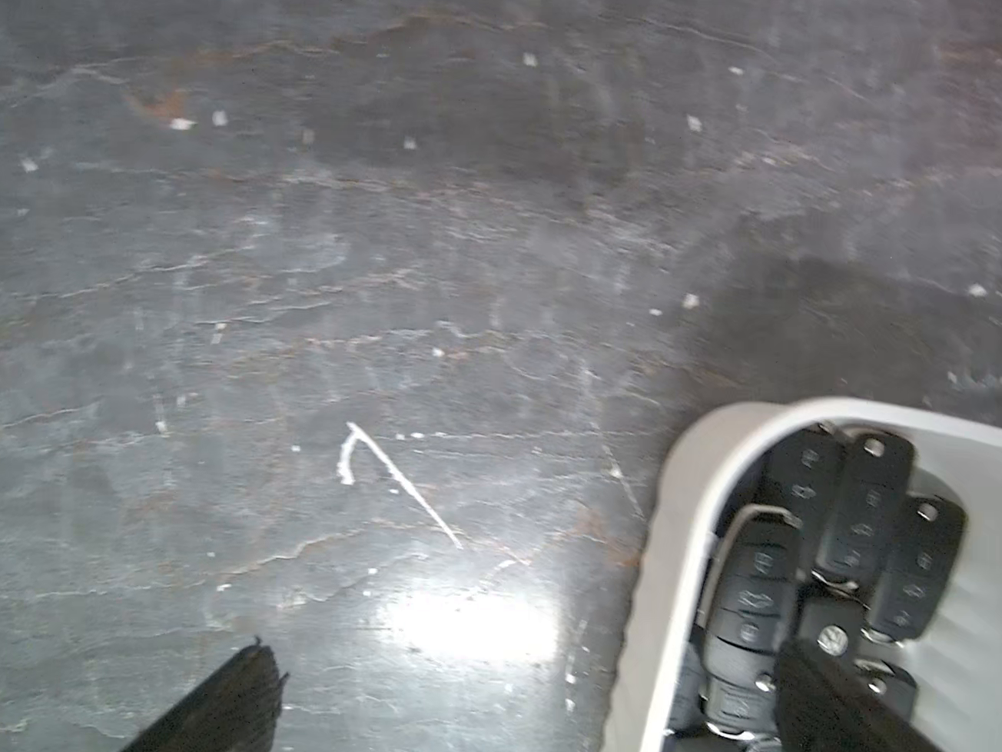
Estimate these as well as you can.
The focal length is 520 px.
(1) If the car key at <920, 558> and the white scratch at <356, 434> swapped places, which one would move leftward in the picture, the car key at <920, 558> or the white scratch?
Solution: the car key
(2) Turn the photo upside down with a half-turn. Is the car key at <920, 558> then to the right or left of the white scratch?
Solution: left
